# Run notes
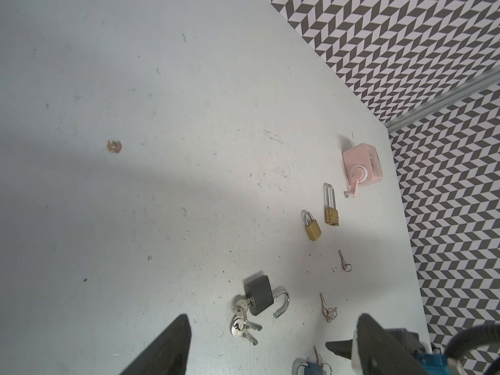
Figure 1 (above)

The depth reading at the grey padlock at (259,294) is 22.5 centimeters.
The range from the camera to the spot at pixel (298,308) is 26.5 centimeters.
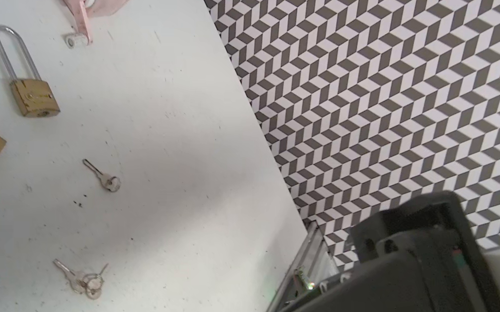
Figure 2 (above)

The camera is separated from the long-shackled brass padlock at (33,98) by 26.6 centimeters.
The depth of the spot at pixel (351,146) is 70.9 centimeters.
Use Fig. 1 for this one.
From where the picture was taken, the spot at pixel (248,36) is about 37.1 centimeters away.
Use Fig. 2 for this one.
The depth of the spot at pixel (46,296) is 21.9 centimeters.
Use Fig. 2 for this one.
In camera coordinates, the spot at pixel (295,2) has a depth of 69.2 centimeters.
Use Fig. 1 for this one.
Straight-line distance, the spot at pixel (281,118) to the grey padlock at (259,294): 26.3 centimeters.
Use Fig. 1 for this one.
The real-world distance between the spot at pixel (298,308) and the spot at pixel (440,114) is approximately 80.7 centimeters.
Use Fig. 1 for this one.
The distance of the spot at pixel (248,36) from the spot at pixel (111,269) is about 37.2 centimeters.
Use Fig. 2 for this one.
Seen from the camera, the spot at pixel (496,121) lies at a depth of 61.6 centimeters.
